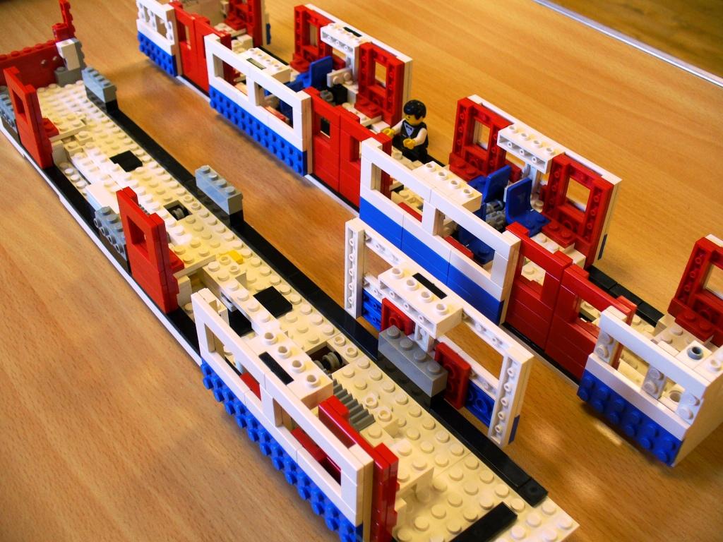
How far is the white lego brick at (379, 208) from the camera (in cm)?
37.7
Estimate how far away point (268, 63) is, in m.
0.427
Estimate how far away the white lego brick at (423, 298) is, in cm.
29.7
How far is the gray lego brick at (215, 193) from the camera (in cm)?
38.5
